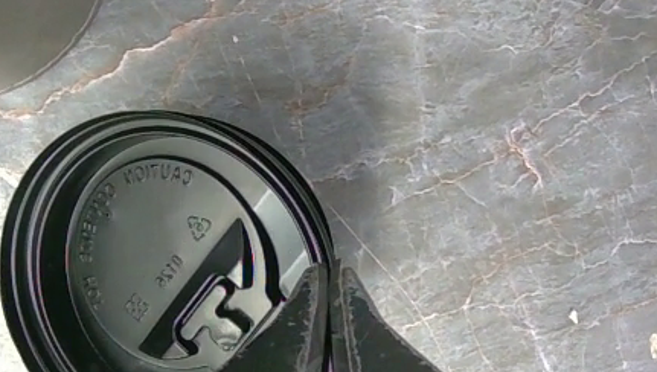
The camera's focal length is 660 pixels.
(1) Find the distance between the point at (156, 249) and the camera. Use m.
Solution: around 0.183 m
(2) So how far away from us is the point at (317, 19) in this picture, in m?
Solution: around 0.210 m
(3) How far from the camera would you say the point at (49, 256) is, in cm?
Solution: around 17.9 cm
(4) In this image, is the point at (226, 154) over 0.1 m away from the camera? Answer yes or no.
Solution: yes
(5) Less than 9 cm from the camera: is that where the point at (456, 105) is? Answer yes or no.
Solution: no
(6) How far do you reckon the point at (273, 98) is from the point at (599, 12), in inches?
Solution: around 4.3 in
